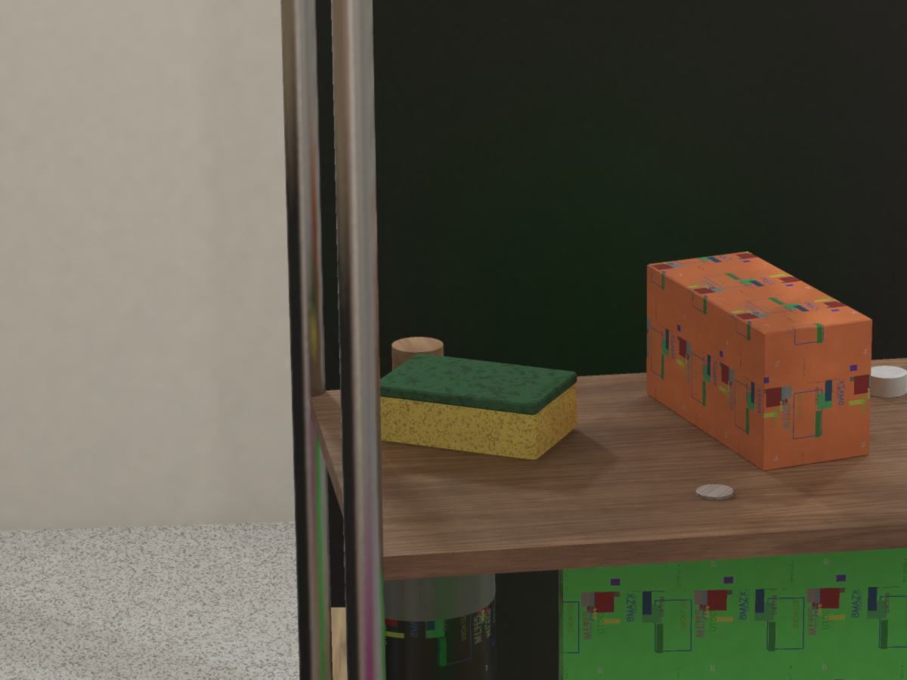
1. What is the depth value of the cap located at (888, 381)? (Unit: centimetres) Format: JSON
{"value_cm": 194}
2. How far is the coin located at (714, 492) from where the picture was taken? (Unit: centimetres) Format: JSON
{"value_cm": 179}
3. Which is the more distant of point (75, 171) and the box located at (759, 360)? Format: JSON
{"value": "point (75, 171)"}
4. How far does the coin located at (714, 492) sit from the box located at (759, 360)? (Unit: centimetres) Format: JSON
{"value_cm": 8}
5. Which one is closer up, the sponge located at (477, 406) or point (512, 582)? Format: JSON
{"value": "sponge located at (477, 406)"}
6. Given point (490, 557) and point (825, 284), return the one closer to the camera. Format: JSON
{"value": "point (490, 557)"}
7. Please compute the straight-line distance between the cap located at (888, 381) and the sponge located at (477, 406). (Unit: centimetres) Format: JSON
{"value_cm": 24}
